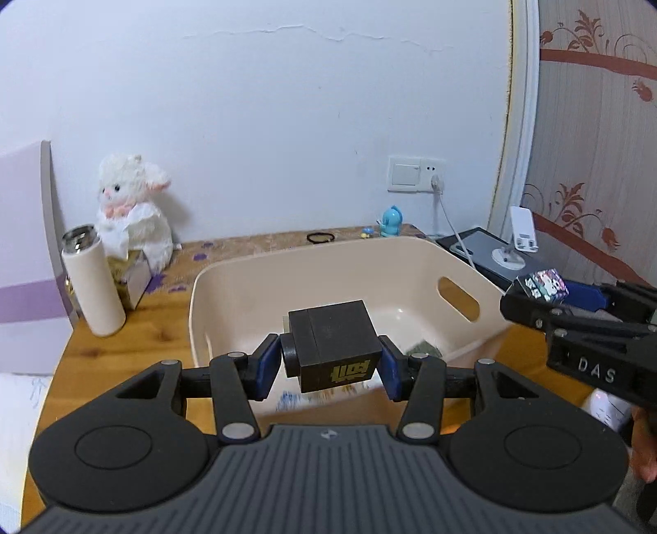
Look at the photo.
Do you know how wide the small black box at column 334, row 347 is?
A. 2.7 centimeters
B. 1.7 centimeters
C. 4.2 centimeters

C.

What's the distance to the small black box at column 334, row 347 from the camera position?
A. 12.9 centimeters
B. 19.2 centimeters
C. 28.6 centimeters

A.

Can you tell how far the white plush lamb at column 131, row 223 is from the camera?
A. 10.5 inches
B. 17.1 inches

B.

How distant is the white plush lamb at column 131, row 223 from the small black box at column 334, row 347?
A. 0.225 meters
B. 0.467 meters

B.

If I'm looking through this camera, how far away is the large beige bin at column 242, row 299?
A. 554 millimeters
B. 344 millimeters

B.

